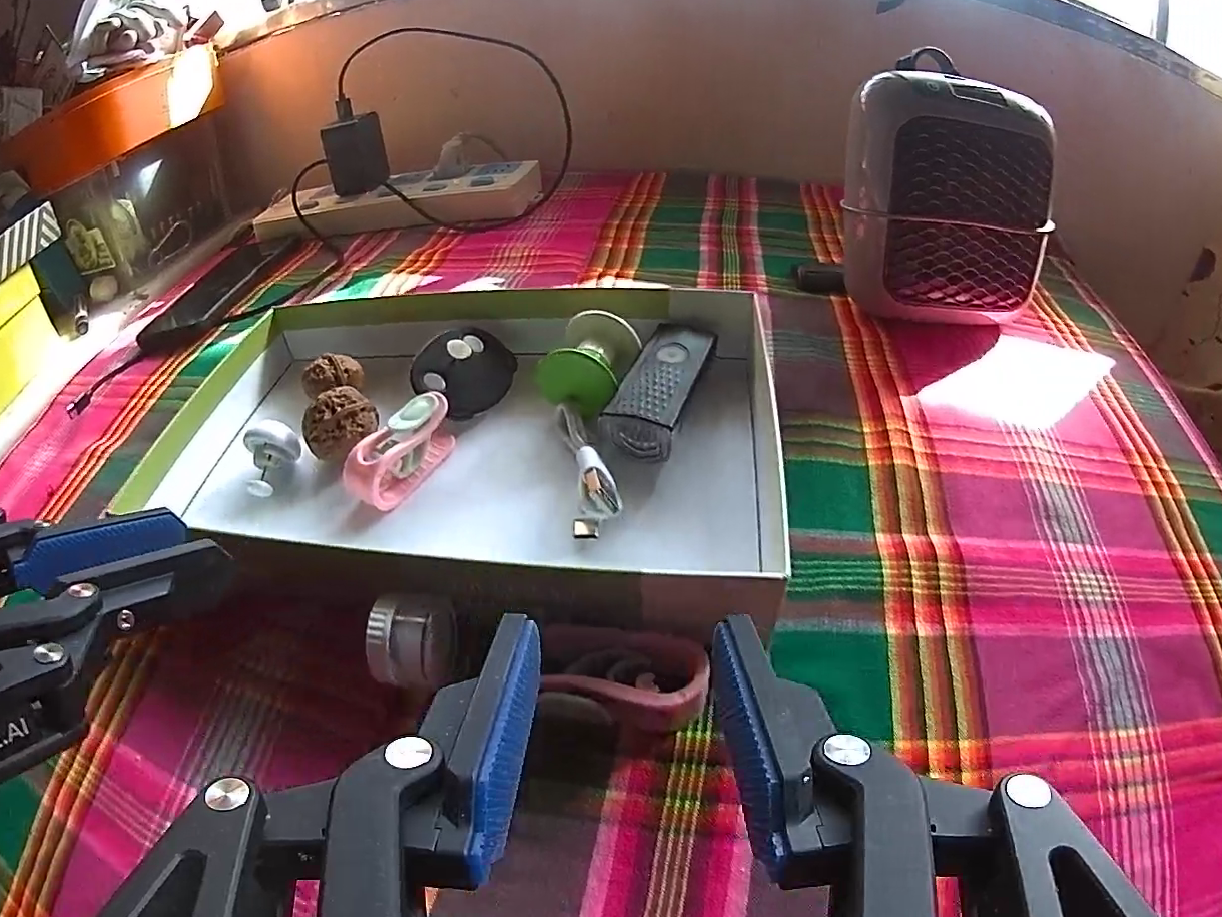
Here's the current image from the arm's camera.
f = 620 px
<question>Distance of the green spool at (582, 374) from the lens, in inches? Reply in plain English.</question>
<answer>The depth of the green spool at (582, 374) is 9.0 in.</answer>
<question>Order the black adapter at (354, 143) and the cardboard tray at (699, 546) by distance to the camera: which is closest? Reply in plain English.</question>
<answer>The nearer to the camera, of the black adapter at (354, 143) and the cardboard tray at (699, 546), is the cardboard tray.</answer>
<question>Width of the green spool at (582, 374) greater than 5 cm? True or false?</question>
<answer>False.</answer>
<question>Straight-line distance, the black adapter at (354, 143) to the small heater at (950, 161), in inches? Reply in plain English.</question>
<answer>The straight-line distance between the black adapter at (354, 143) and the small heater at (950, 161) is 17.0 in.</answer>
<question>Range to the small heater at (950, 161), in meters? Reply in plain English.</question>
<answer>The small heater at (950, 161) sits 0.228 m from the camera.</answer>
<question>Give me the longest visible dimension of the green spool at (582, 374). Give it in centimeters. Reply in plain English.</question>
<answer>The longest visible dimension of the green spool at (582, 374) is 4.2 cm.</answer>
